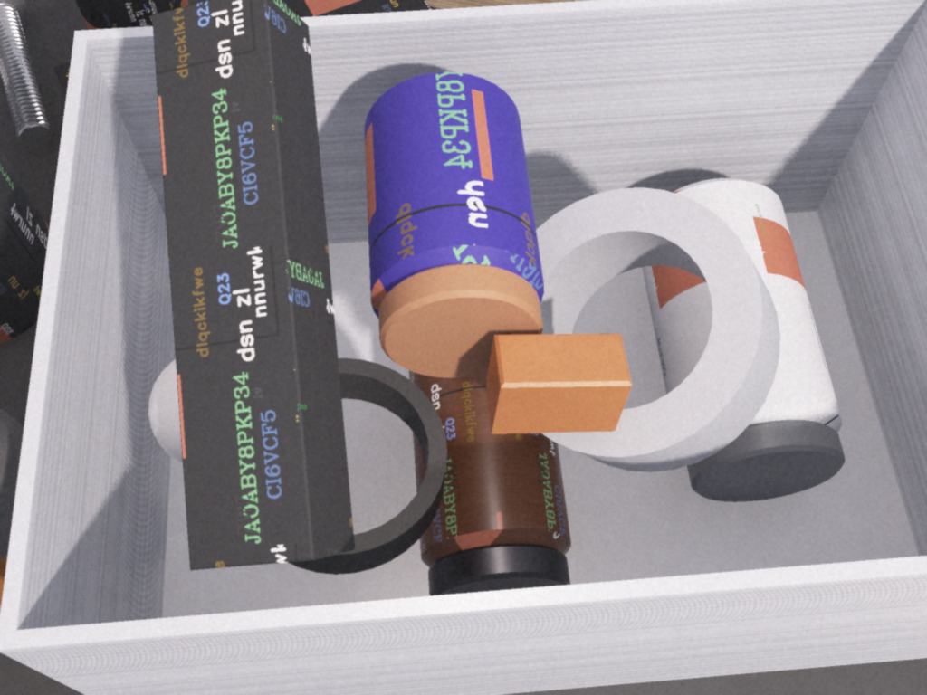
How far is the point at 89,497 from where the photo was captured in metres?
0.395

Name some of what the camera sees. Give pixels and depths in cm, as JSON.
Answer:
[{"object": "bolt", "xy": [21, 78], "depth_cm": 61.5}, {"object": "jar", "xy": [449, 223], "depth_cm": 38.3}]

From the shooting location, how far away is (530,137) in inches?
20.29

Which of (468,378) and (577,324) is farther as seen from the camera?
(577,324)

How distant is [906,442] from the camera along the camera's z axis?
50.5cm

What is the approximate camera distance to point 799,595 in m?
0.342

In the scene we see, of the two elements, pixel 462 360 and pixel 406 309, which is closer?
pixel 406 309

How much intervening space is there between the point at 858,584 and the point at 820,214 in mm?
311

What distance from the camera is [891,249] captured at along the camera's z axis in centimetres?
50.7

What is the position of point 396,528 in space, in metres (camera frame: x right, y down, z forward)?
(-0.027, 0.074, 0.415)

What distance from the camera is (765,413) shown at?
0.455 meters

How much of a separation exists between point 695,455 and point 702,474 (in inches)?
1.86

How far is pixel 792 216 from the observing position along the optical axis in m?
0.595

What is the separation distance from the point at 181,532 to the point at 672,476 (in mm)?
248

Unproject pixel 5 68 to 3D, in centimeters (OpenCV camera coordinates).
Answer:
(-27.9, -17.0, 62.1)

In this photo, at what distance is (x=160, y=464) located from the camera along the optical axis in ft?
1.650

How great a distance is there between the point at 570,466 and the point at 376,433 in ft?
0.335

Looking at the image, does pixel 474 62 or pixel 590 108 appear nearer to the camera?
pixel 474 62
